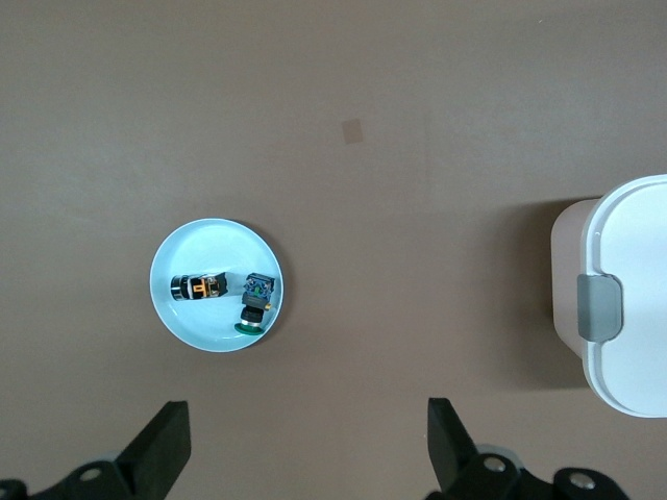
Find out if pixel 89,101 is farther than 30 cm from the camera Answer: Yep
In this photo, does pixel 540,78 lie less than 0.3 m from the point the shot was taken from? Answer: Nope
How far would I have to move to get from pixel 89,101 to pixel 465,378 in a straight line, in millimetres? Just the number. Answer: 640
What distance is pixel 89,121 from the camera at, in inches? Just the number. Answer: 21.6
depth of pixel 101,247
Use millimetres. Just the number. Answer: 570
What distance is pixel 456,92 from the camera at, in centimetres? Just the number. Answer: 51.0
